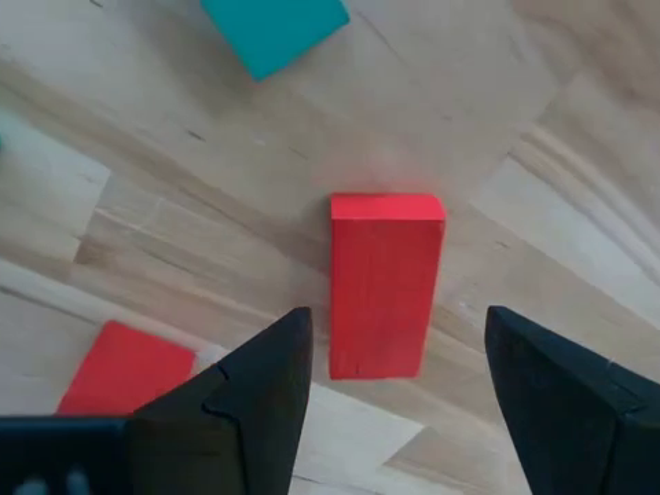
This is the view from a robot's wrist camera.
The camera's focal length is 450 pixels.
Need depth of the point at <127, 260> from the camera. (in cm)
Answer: 13.8 cm.
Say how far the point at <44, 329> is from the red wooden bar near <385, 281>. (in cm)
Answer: 11.3 cm.
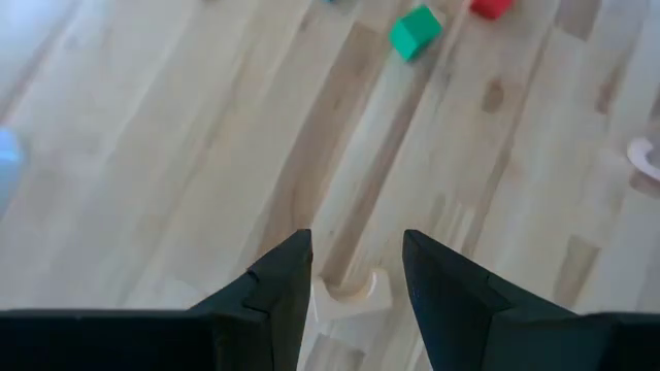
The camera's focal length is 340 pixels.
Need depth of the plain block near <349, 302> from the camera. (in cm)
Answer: 27.8 cm.
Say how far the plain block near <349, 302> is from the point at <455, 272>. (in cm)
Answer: 21.6 cm.
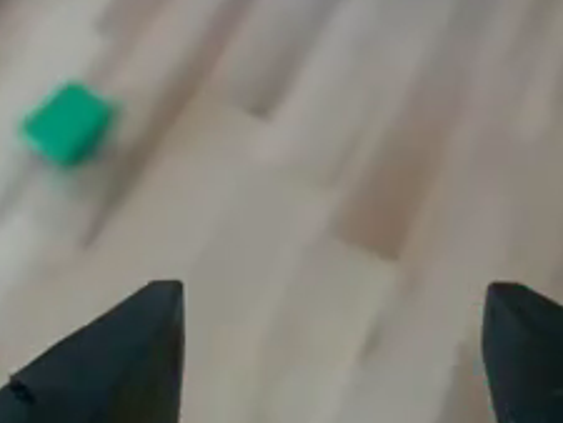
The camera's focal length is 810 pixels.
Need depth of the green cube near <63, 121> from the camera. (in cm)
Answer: 39.5 cm.
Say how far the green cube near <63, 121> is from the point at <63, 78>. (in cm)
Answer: 4.5 cm.
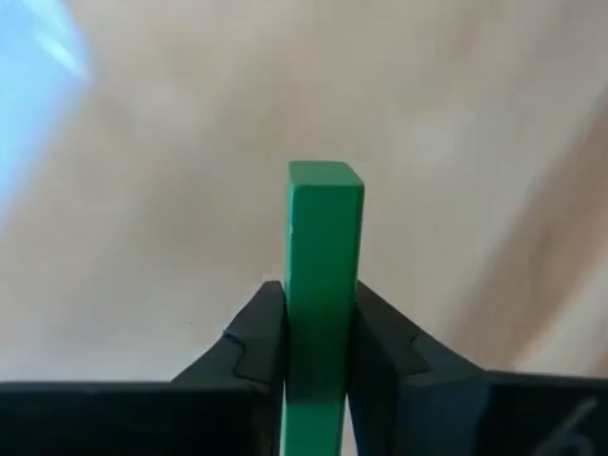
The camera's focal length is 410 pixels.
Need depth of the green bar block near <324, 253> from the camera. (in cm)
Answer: 8.1 cm.
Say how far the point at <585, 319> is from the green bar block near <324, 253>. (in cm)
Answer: 17.3 cm.
